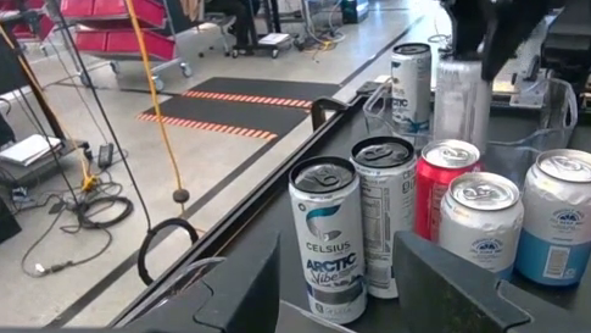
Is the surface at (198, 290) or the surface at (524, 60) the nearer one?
the surface at (198, 290)
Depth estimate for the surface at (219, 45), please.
513.3 cm
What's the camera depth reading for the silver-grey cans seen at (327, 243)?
31.3 cm
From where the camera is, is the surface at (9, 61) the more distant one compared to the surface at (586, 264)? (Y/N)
Y
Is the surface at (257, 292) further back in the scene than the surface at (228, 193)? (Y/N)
N
